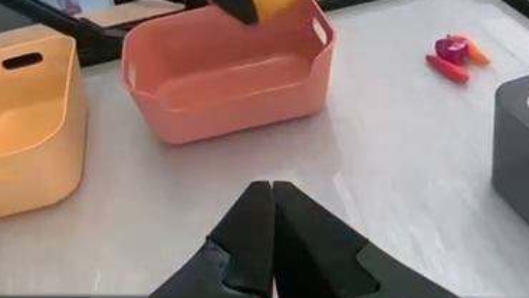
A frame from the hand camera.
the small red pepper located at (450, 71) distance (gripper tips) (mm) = 421
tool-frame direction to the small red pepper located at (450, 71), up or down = down
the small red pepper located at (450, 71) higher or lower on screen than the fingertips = higher
